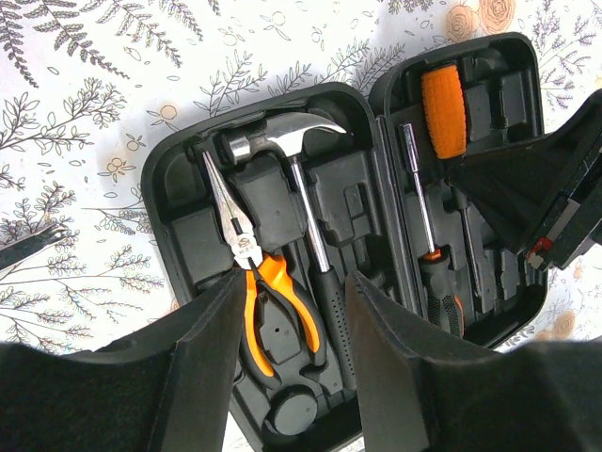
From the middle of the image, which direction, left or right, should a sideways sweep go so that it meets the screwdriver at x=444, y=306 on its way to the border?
right
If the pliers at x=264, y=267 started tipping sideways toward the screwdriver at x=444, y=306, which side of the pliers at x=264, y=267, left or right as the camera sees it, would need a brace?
right
